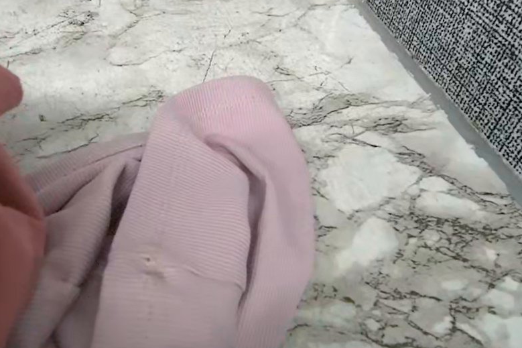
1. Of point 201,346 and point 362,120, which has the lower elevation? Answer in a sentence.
The one that's lower is point 362,120.
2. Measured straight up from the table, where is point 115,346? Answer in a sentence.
Relative to the table, the height of point 115,346 is 4.4 cm.
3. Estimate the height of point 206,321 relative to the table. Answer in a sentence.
Measured up from the table, point 206,321 is at 3.8 cm.
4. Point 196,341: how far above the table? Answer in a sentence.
Point 196,341 is 3.8 cm above the table.
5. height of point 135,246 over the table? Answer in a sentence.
Relative to the table, the height of point 135,246 is 4.4 cm.
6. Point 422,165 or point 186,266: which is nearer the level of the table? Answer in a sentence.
Of point 422,165 and point 186,266, point 422,165 is lower.
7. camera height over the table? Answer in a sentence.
The camera is 18.2 cm above the table.
